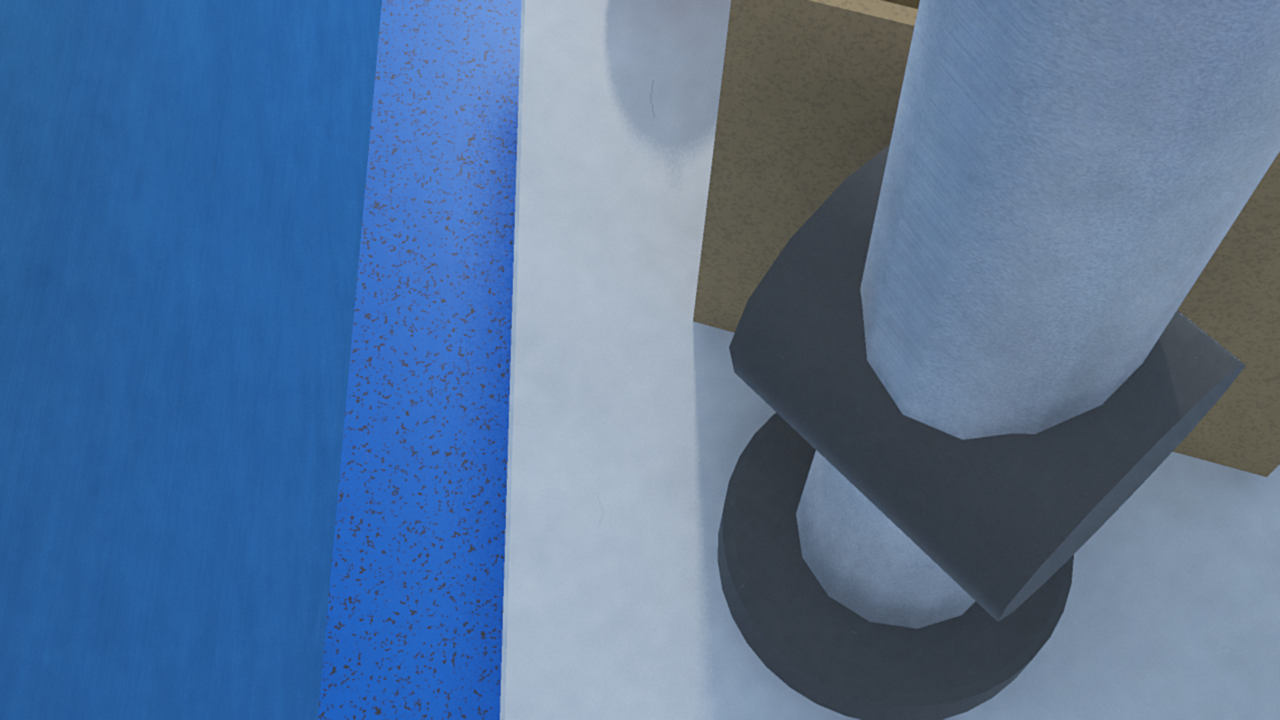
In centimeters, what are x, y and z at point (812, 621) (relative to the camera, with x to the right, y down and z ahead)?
(6.7, 10.1, 56.5)

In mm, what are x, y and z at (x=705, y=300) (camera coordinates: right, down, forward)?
(29, -26, 649)

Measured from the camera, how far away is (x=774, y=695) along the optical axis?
587 millimetres

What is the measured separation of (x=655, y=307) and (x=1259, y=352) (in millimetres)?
256

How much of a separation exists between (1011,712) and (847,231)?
0.825ft

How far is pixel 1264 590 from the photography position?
614 millimetres

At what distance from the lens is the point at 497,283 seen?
1492 mm

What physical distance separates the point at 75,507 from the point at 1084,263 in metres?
0.52

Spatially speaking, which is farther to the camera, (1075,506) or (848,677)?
(848,677)

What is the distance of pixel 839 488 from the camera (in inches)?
19.95

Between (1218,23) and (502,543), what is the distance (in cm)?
115.9

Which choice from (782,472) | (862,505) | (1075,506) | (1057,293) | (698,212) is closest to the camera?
(1057,293)

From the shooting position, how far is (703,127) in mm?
721

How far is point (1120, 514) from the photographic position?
0.63 m

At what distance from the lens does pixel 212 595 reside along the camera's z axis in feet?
3.03

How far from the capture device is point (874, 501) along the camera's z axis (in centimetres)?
46.4

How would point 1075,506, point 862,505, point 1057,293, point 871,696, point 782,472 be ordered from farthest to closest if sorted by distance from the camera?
point 782,472
point 871,696
point 862,505
point 1075,506
point 1057,293

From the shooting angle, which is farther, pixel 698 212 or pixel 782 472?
pixel 698 212

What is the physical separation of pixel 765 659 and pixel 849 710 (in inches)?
1.50

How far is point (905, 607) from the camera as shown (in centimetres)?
54.7

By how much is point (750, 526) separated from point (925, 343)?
21.5cm

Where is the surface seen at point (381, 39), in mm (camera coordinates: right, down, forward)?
(-289, -358, 1640)

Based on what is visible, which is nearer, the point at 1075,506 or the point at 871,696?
the point at 1075,506
